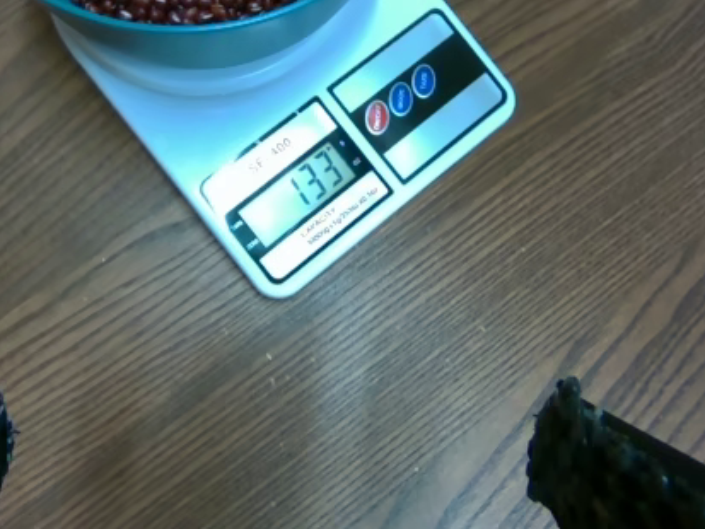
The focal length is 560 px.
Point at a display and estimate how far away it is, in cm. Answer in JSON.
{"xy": [323, 173], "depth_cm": 24.7}
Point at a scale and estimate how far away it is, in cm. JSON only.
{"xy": [297, 139], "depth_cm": 24.7}
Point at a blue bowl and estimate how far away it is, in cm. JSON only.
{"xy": [217, 43], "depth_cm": 18.2}
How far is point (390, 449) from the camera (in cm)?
24.3
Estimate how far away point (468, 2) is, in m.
0.28
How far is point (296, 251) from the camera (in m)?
0.24
